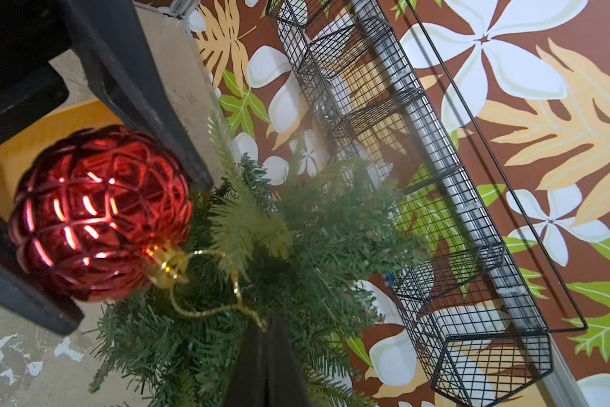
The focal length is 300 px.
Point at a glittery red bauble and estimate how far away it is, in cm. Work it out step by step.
Location: (102, 201)
Opposite edges: (34, 161), (144, 248)
Size in the image = √((144 - 34)² + (248 - 161)²) = 140 px
Actual size ≈ 4.0 cm
Distance from the camera = focal length × actual size / size in the image = 300 × 4.0 / 140 = 8.6 cm
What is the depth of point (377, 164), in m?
0.540
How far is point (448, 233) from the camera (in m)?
0.478
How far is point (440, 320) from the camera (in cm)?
50.0
